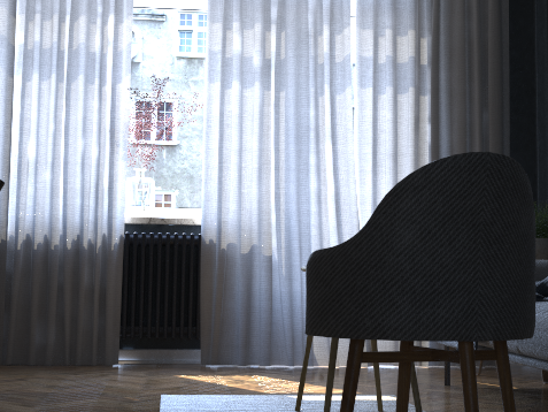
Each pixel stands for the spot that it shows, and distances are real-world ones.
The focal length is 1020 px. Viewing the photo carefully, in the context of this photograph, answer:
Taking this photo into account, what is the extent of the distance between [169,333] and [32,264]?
0.86m

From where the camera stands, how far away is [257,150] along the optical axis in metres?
5.92

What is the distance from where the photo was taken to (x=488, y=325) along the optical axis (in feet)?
8.16

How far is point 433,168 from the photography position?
2.44 meters

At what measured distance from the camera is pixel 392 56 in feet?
19.8

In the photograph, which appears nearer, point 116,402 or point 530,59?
point 116,402

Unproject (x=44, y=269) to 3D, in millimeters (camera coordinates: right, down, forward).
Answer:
(-1284, 354, 5754)

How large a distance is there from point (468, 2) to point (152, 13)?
1946 millimetres

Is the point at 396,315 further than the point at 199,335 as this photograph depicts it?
No

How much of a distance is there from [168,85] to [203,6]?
0.55m

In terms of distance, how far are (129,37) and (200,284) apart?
4.88ft

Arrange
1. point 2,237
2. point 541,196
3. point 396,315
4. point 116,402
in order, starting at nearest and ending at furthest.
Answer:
point 396,315 < point 116,402 < point 2,237 < point 541,196

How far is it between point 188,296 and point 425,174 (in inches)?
140

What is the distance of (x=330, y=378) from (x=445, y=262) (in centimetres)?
92

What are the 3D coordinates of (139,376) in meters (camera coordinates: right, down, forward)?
(-0.67, 0.85, 5.14)

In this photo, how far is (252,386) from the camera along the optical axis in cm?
477

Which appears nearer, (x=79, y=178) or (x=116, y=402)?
(x=116, y=402)

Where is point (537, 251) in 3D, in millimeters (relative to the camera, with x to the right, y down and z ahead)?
(1335, 229, 5157)

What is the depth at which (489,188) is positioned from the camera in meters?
2.47

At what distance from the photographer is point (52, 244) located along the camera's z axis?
18.8 ft

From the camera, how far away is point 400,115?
5977mm

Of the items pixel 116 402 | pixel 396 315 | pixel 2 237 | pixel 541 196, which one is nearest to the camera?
pixel 396 315

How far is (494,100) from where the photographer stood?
19.8 feet
